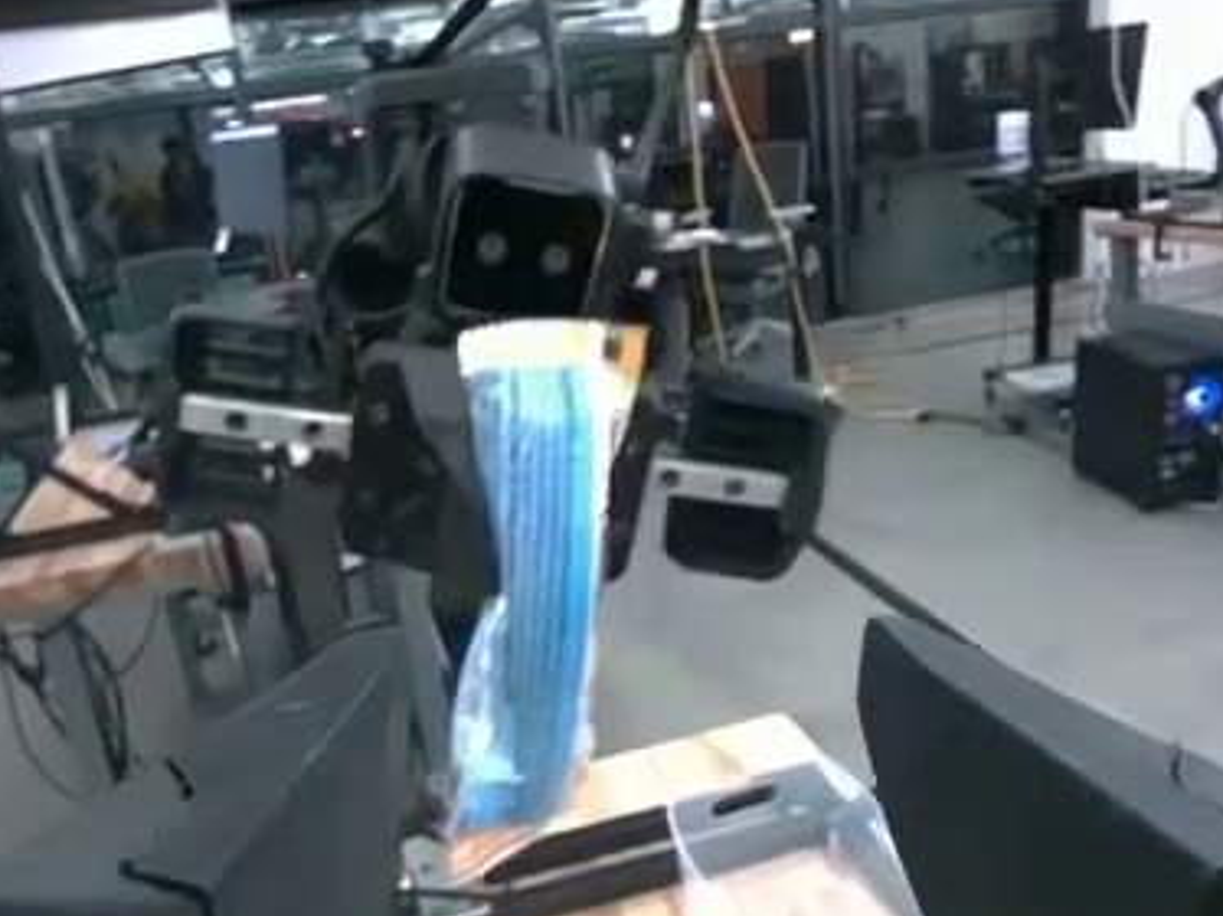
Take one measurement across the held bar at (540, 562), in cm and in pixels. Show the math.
Physical size: about 11.1 cm
Edges: (532, 828), (549, 318)
Size in pixels = sqrt((549 - 532)^2 + (828 - 318)^2) = 510 px
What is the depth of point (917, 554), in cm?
334.4
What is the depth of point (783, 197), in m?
5.339
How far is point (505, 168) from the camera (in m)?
0.283
